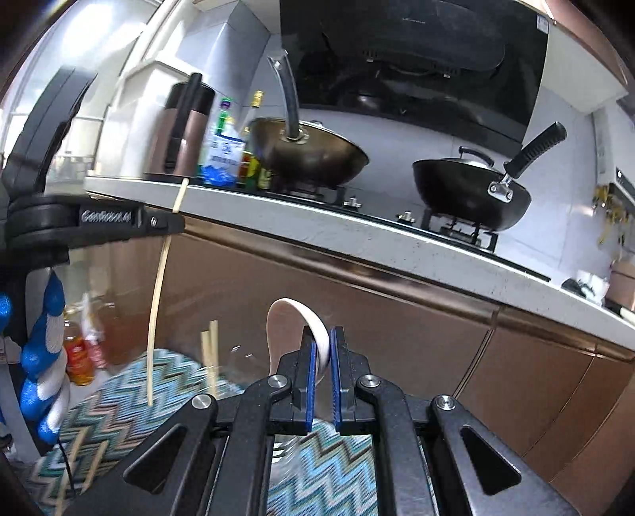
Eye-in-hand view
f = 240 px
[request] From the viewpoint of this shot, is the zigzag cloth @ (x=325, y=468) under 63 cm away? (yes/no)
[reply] Yes.
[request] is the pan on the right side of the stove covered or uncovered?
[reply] covered with a lid
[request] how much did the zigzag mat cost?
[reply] can't tell from the photo
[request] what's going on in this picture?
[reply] a black gripper reaches toward a light-coloured spoon-like utensil above a zigzag-patterned mat in a kitchen, with two pans on the stove behind.
